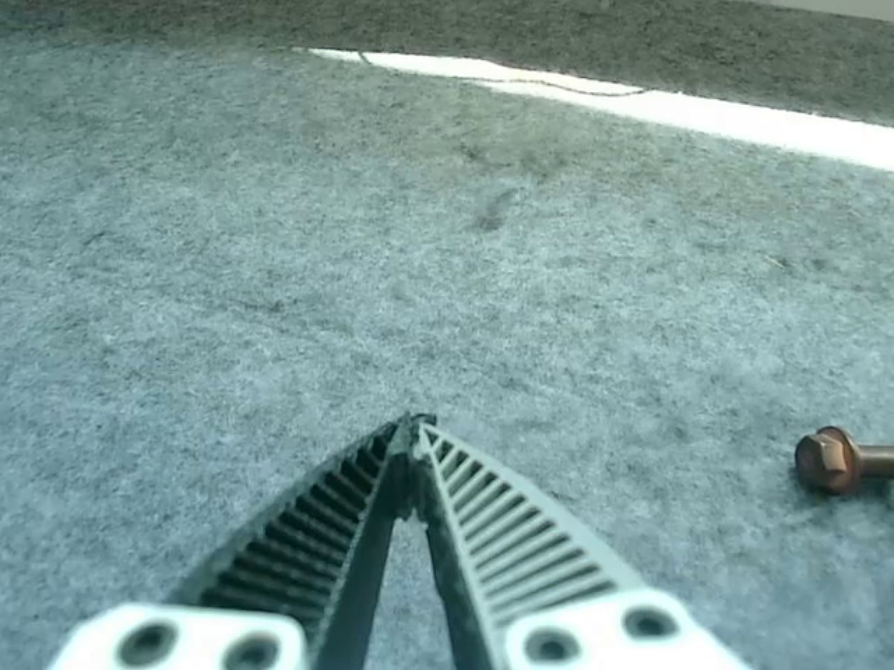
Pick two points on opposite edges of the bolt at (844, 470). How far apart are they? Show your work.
Real size ≈ 1.8 cm
Edges: (844, 430), (844, 492)
Apparent size = 492 − 430 = 62 px
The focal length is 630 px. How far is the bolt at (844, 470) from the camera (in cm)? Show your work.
Depth = focal length × real size / apparent size = 630 × 1.8 / 62 = 18.3 cm
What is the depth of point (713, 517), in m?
0.193
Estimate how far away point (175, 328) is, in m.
0.238
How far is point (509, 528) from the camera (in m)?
0.094
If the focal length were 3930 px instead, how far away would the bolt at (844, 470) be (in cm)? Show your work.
Depth = focal length × real size / apparent size = 3930 × 1.8 / 62 = 114.1 cm
